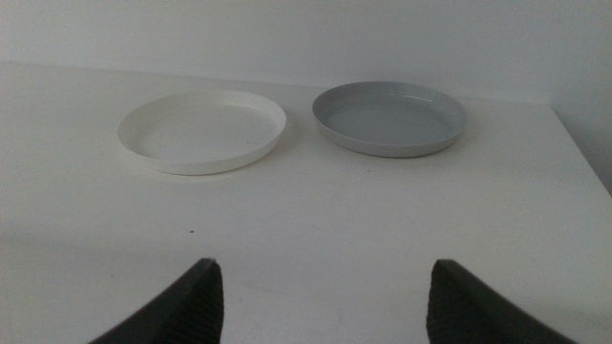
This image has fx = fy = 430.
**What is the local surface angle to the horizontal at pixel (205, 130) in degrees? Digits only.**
1

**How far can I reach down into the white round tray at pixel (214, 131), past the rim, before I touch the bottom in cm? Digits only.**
1.4

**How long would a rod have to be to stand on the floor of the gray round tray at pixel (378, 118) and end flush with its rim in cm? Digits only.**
1.7

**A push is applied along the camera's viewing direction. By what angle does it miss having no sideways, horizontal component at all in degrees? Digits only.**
57

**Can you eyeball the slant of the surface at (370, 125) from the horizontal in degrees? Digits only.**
0

